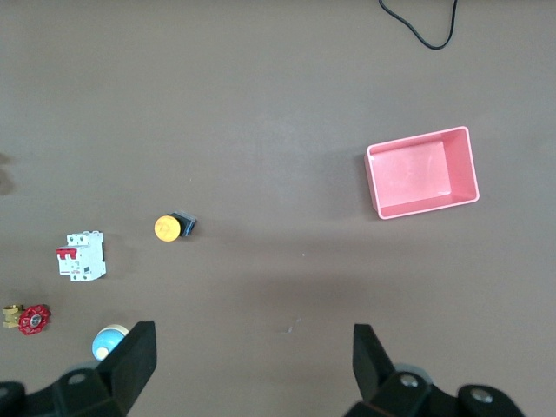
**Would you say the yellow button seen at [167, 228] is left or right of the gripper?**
Easy: left.

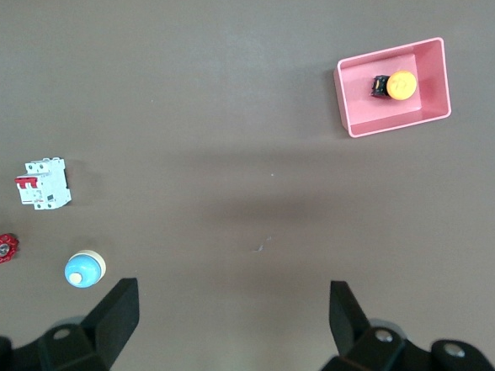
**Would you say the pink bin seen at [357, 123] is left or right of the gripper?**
Easy: right.

